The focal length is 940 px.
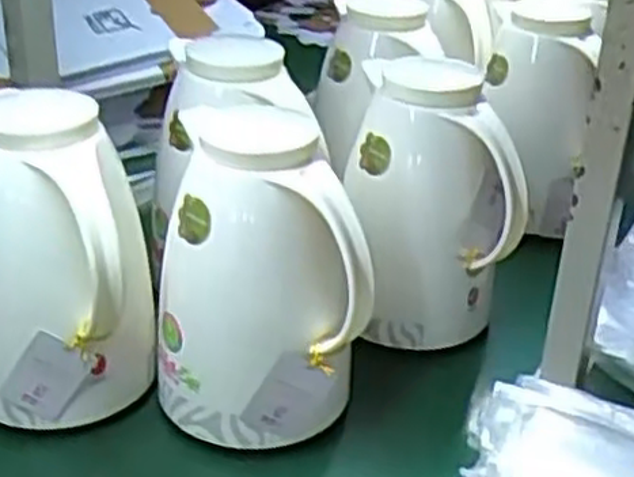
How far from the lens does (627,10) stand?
625 mm

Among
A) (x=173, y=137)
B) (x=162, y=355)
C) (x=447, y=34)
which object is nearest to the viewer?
(x=162, y=355)

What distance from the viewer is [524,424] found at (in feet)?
2.09

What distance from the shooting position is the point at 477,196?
83.9 centimetres

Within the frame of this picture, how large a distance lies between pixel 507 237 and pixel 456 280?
0.07 meters

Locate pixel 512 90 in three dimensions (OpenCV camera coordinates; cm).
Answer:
(23.2, -17.5, 110.6)

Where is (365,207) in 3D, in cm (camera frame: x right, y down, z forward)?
(4.4, -2.8, 85.2)

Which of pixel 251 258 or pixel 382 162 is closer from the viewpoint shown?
pixel 251 258

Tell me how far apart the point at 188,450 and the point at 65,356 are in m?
0.12

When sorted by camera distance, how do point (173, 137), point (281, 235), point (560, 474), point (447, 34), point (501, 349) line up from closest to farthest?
point (560, 474)
point (281, 235)
point (173, 137)
point (501, 349)
point (447, 34)

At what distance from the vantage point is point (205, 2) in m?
1.30

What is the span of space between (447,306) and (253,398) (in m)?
0.23

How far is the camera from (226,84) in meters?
0.84

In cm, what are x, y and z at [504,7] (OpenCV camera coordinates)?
(22.3, -27.5, 110.9)

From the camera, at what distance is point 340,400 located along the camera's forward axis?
29.17 inches

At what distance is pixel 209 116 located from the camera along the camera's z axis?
2.472 feet

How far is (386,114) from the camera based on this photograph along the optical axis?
2.681 ft

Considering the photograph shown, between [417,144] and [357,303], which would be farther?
[417,144]

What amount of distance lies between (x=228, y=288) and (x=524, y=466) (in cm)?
24.7

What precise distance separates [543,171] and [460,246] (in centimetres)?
39.0

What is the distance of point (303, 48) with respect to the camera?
1.85 meters

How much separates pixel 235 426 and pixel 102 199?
20.8 centimetres

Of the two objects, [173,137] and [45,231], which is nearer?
[45,231]
